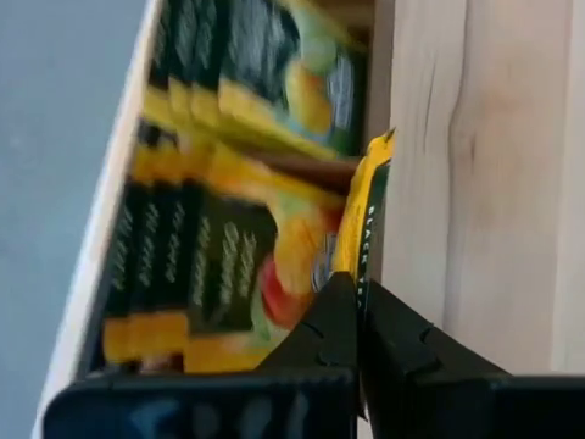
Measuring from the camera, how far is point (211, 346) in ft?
0.38

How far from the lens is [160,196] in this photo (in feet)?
0.41

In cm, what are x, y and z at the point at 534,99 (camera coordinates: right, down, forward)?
(12.4, -6.2, 19.3)

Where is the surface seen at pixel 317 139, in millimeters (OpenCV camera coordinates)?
(10, -31, 151)

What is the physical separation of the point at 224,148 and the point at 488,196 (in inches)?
5.10

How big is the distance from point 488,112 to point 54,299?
1149 millimetres

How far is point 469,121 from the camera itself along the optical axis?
0.637 ft

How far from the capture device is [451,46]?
202mm

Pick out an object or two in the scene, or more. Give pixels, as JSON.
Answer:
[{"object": "yellow packet", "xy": [355, 244]}]

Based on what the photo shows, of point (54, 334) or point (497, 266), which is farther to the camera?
point (54, 334)

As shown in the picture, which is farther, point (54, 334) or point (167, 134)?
point (54, 334)

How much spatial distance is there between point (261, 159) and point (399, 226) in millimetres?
81

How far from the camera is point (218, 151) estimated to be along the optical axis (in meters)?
0.14

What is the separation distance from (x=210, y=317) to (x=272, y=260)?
2.7 cm

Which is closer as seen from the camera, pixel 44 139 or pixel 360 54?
pixel 360 54

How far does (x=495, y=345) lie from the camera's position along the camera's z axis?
0.17 meters

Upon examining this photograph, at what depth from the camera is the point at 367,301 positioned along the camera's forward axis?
0.09 meters

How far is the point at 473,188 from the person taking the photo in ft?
0.62
